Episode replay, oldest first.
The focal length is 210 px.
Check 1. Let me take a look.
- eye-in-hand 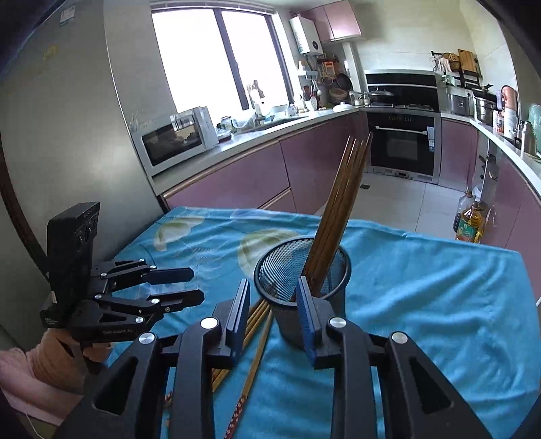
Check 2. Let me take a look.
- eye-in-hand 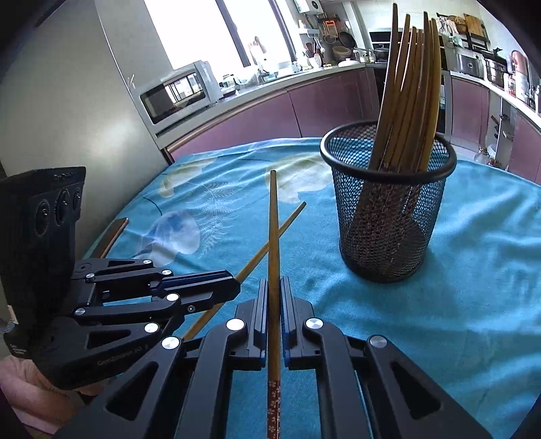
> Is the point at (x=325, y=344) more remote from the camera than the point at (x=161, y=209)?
No
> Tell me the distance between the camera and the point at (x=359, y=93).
155.1 cm
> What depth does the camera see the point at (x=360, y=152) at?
14.4 cm
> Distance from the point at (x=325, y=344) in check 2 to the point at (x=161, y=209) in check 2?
38.8 cm
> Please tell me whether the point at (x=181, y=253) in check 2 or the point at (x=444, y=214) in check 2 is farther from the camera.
The point at (x=181, y=253) in check 2
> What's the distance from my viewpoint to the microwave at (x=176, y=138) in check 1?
87.3 cm
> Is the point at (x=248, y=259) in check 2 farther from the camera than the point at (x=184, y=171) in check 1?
No
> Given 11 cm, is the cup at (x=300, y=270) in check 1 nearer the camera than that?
No
